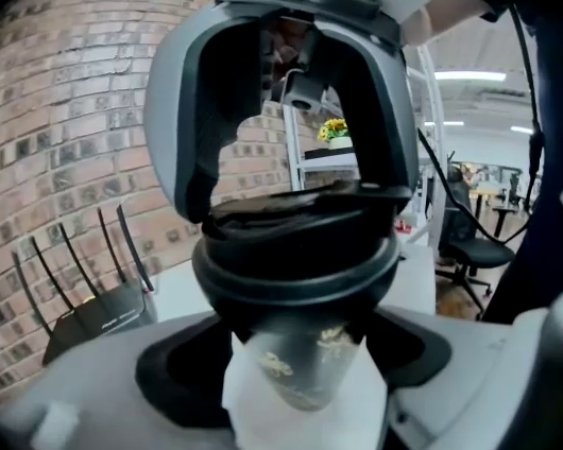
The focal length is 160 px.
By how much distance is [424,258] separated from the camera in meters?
0.30

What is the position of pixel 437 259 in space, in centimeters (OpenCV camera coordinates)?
(44.7, 9.7, 33.8)

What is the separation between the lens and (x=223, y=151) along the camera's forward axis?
0.52 m

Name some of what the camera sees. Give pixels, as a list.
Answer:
- travel cup (309, 369)

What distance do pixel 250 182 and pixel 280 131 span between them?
0.30 meters

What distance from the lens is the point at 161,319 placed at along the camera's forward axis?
23.5cm

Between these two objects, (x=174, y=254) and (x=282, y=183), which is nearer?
(x=174, y=254)

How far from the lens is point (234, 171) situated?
1.837ft

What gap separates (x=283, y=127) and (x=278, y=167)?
0.20 metres

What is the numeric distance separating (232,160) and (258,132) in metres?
0.18

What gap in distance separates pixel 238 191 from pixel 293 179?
0.27 m

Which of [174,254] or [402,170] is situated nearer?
[402,170]

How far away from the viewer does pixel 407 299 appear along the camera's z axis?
208mm

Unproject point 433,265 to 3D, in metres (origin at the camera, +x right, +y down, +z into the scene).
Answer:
(0.340, 0.090, 0.264)

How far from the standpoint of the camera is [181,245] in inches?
17.89

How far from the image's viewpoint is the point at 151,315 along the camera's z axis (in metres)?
0.22

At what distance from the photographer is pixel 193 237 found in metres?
0.48

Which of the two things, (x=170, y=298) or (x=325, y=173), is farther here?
(x=325, y=173)
